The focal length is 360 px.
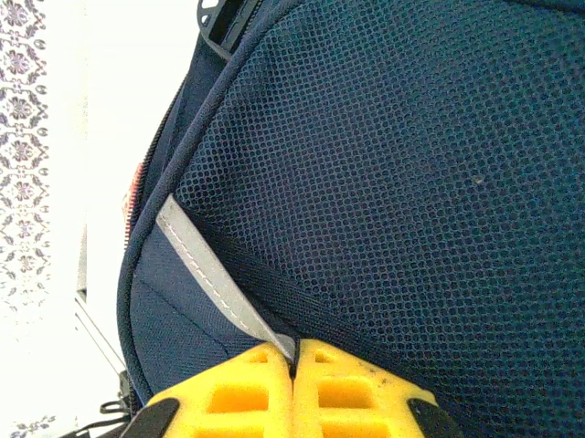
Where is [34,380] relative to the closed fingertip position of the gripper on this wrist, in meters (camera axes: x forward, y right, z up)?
(0.534, -0.456, -0.242)

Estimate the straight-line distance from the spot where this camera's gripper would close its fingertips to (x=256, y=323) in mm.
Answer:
14

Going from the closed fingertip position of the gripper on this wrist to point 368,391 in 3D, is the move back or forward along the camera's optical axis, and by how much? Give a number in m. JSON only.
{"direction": "back", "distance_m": 0.025}

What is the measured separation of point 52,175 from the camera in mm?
552

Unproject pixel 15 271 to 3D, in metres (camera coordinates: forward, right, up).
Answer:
(0.554, -0.433, -0.076)

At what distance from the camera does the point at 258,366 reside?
0.075 metres

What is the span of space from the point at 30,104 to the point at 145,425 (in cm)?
60.3

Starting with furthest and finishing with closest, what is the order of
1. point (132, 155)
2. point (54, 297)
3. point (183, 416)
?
1. point (54, 297)
2. point (132, 155)
3. point (183, 416)

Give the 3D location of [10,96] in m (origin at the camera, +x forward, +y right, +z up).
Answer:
(0.488, -0.387, 0.174)

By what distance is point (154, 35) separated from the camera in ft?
1.171

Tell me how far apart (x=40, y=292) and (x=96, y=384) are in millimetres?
179

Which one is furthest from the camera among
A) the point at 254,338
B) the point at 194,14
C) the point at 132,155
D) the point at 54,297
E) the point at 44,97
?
the point at 54,297

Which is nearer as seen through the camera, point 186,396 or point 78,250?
point 186,396

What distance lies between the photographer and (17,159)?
51.4 cm

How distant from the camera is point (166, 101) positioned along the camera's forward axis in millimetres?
352

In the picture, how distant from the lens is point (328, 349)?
8.3 cm

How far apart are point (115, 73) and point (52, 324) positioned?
0.454 meters

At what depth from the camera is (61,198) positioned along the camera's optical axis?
570mm

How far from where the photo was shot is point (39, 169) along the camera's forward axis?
537 millimetres

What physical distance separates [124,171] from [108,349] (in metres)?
0.284

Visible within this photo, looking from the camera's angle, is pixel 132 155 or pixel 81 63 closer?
pixel 132 155

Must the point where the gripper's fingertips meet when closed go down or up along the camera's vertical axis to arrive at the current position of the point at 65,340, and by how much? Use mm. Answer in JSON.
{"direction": "down", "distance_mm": 179}

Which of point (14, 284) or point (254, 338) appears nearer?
point (254, 338)

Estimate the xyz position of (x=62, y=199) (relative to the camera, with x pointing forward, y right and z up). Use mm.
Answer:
(571, -369, 38)

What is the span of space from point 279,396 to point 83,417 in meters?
0.791

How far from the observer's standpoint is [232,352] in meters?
0.099

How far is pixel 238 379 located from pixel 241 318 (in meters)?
0.023
